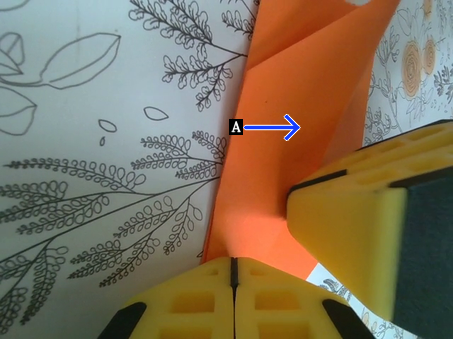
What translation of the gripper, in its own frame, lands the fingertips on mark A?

0.02 m right, 0.04 m up and 0.03 m forward in the hand's frame.

